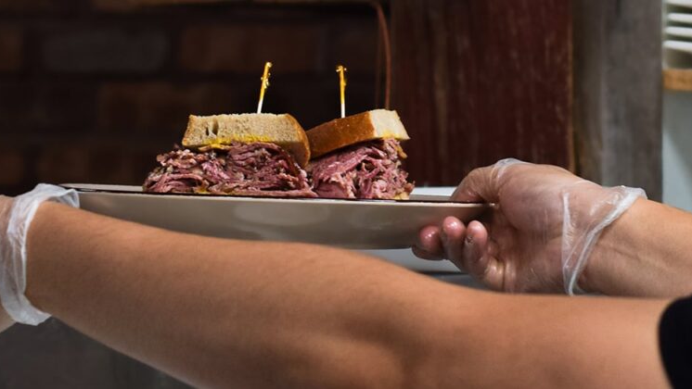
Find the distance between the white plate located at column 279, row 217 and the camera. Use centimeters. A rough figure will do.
149 cm
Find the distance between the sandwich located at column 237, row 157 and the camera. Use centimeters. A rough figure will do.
169 cm
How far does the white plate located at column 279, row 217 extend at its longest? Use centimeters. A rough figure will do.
27 cm
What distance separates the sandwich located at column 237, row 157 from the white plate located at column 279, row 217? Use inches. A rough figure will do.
8 in
